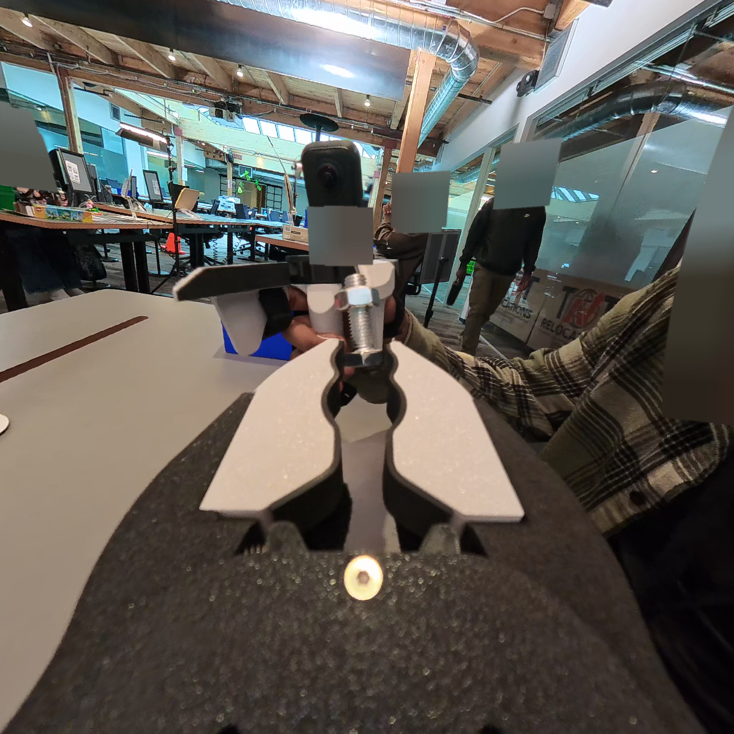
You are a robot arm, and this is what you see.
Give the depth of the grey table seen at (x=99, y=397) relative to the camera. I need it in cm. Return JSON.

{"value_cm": 35.1}

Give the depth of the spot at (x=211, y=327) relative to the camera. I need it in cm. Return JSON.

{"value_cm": 61.1}

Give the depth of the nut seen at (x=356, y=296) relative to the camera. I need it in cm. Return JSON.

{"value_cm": 11.7}

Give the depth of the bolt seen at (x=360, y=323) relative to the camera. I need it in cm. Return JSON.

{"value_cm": 11.9}

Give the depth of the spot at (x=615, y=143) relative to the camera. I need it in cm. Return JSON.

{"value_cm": 249.2}

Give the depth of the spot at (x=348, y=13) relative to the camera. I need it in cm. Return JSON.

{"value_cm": 270.9}

